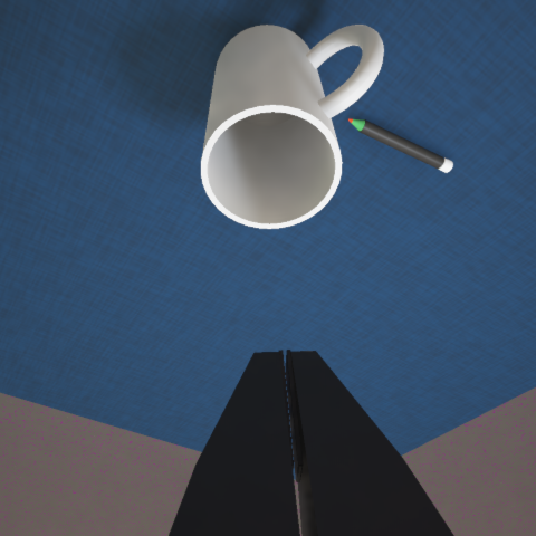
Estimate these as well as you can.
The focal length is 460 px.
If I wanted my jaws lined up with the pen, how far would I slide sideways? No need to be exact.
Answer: 104 mm to the right
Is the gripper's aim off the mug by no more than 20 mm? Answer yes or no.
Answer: no
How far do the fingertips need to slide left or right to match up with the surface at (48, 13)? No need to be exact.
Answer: 123 mm to the left
